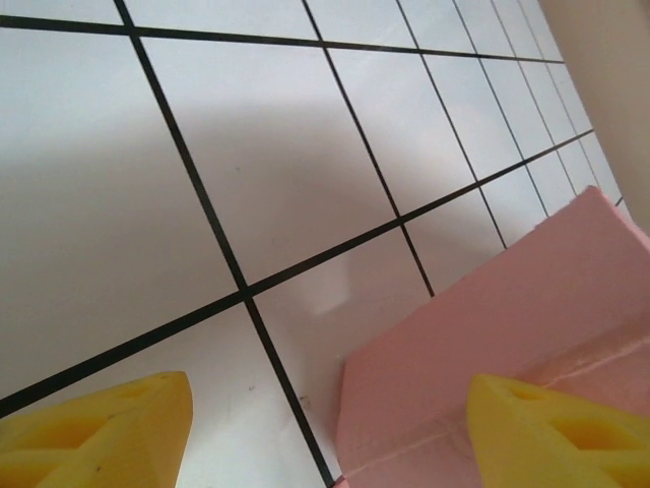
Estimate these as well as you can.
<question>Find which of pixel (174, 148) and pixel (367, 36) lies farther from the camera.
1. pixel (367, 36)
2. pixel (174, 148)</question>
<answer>1</answer>
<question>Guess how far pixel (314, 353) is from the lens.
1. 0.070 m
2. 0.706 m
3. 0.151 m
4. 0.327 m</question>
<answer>3</answer>
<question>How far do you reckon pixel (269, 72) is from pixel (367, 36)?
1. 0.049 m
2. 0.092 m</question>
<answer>2</answer>
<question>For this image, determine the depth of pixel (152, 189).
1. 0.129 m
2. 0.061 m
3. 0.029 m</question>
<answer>1</answer>
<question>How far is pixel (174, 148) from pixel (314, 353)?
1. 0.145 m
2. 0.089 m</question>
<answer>2</answer>
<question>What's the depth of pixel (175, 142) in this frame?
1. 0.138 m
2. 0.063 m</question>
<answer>1</answer>
